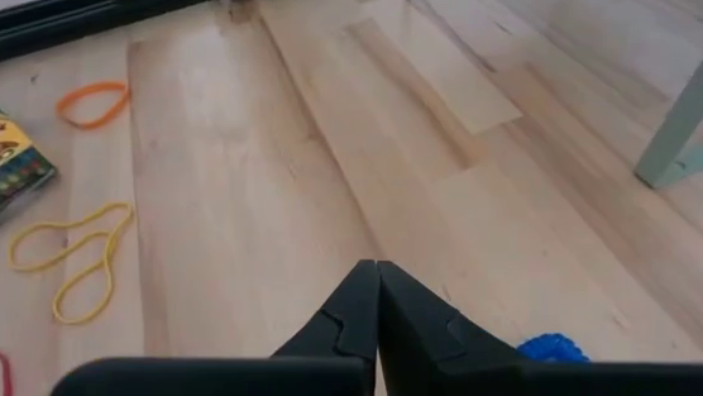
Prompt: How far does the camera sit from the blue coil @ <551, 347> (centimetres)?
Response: 18.6

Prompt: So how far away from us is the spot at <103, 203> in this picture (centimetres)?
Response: 27.9

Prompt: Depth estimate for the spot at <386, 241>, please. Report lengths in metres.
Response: 0.239

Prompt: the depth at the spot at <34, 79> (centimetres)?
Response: 38.6

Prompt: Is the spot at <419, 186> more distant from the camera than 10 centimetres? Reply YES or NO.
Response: YES.

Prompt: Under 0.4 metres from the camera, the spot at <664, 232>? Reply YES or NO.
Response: YES.

